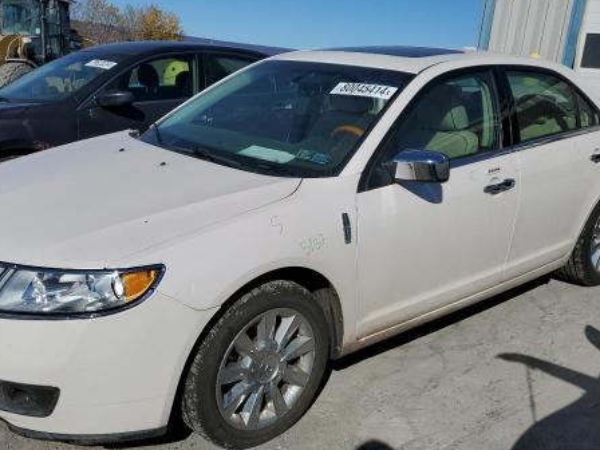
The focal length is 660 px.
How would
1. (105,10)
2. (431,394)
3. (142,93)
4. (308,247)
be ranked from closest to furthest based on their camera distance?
(308,247) < (431,394) < (142,93) < (105,10)

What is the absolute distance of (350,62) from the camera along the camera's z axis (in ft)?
12.2

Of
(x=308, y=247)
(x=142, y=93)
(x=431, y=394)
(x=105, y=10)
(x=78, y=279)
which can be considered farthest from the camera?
(x=105, y=10)

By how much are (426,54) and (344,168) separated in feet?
4.03

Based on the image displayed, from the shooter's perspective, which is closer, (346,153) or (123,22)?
(346,153)

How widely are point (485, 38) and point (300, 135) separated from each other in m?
8.21

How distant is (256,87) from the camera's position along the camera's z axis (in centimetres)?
388

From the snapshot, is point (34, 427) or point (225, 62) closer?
point (34, 427)

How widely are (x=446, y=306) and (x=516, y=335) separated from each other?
2.34ft

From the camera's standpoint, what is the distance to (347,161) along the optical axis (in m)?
3.04

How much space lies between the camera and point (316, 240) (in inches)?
110

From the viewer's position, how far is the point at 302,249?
2745 mm

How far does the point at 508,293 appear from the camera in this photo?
464cm

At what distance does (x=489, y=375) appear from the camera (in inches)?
139

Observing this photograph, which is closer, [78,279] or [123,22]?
[78,279]

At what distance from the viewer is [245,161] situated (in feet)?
10.4

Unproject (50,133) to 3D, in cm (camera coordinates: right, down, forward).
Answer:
(-193, -71, 507)

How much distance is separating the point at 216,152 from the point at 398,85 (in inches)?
38.6

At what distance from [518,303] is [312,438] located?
2144 mm

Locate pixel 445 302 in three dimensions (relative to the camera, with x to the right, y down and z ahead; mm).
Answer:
(765, 405, 3531)

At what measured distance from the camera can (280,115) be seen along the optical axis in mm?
3539

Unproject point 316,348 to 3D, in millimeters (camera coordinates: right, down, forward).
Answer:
(73, 548, 2951)

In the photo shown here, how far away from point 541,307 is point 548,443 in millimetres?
1621
